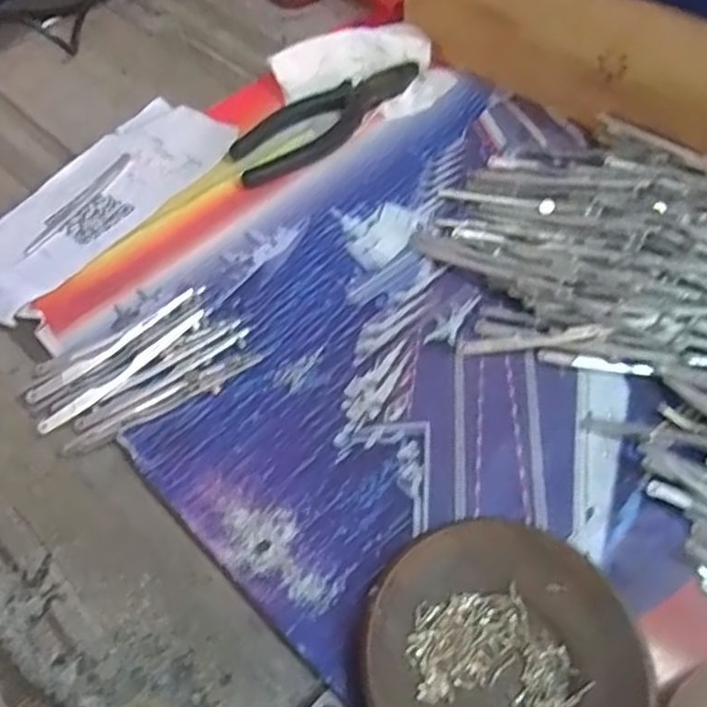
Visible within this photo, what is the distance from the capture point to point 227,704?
0.961ft

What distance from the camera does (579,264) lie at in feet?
1.29

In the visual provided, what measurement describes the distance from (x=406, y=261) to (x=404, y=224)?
0.03 metres

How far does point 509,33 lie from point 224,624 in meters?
0.42

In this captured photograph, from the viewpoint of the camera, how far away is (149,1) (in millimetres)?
601

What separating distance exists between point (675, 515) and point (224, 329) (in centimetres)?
25.0

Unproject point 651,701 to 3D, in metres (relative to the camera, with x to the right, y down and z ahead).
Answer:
(0.116, 0.135, 0.280)

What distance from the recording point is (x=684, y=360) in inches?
14.71

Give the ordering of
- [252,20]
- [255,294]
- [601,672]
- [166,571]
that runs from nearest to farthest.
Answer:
1. [601,672]
2. [166,571]
3. [255,294]
4. [252,20]

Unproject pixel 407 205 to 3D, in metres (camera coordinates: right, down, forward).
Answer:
(0.035, -0.098, 0.455)

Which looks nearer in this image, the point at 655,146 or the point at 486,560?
the point at 486,560

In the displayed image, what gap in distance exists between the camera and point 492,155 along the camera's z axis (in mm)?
479

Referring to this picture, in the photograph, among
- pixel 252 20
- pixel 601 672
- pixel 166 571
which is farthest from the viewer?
pixel 252 20

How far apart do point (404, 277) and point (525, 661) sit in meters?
0.22

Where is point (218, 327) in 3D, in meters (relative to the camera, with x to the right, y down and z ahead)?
(-0.078, -0.015, 0.395)

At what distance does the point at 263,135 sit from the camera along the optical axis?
1.589ft

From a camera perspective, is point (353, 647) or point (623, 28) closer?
point (353, 647)

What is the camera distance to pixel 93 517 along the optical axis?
0.34 meters

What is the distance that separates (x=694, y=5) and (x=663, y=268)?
0.15 metres

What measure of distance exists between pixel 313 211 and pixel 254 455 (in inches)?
6.92

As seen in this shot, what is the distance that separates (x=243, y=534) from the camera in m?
0.33

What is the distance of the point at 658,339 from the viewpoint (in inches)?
14.81

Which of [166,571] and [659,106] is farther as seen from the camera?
[659,106]
